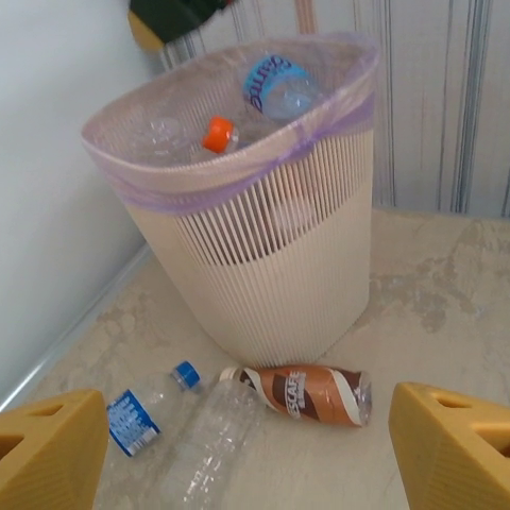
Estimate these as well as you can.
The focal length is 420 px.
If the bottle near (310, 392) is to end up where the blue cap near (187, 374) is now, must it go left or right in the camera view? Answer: Left.
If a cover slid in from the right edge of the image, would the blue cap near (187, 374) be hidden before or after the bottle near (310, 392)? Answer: After.
